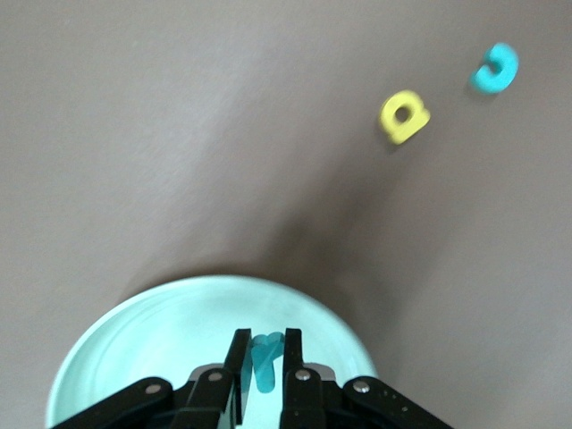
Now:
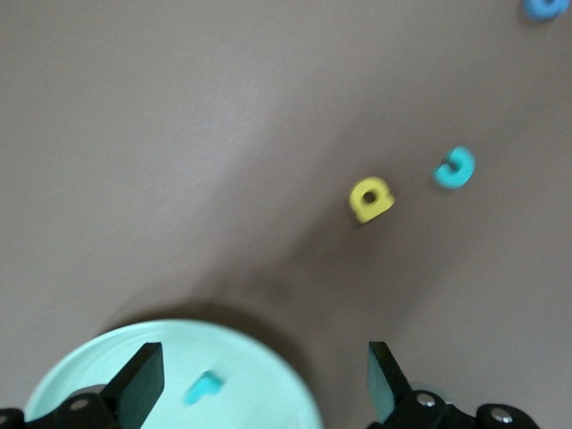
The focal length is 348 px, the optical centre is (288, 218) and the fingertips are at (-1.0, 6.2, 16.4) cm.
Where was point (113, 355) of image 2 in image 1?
[138, 327]
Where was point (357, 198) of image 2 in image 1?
[388, 117]
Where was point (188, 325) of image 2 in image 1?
[221, 283]
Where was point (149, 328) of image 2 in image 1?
[175, 291]
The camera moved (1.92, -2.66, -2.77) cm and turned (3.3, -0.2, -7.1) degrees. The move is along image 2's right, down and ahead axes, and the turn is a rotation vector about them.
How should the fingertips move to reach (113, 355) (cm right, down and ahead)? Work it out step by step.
Match in image 1: (138, 327)
Lens distortion: small
Without the rotation = (138, 327) rotated by (-3.3, 0.2, 7.1) degrees = (123, 329)
Disparity in y = 329 - 355 = -26 px
Pixels from centre = 329 - 218 = 111 px
Depth = (focal length * move down - pixels from centre * move ahead) / disparity = (348 * (-2.66) - 111 * (-2.77)) / (-26) = (-925.68 - (-307.47)) / (-26) = -618.21 / (-26) = 23.8 cm
Right of the camera ~ -12.1 cm
Down from the camera ~ 9.5 cm
From the fingertips = (right, down, depth) - fingertips = (-12.1, 9.5, 23.8) - (-1.0, 6.2, 16.4) = (-11.1, 3.3, 7.4) cm
Would closing now pinch that exact spot? no
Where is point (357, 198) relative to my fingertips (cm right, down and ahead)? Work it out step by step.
Match in image 1: (388, 117)
Lens distortion: small
Without the rotation = (388, 117) rotated by (-3.3, 0.2, 7.1) degrees = (398, 151)
Disparity in y = 151 - 198 = -47 px
Pixels from centre = 151 - 218 = -67 px
Depth = (focal length * move down - pixels from centre * move ahead) / disparity = (348 * (-2.66) - (-67) * (-2.77)) / (-47) = (-925.68 - 185.59) / (-47) = -1111.27 / (-47) = 23.6 cm
Right of the camera = (x - centre x) * depth / focal length = (357 - 288) * 23.6 / 348 = 4.7 cm
Down from the camera = (y - centre y) * depth / focal length = (198 - 218) * 23.6 / 348 = -1.4 cm
From the fingertips = (right, down, depth) - fingertips = (4.7, -1.4, 23.6) - (-1.0, 6.2, 16.4) = (5.7, -7.6, 7.2) cm
Would closing now pinch that exact spot? no
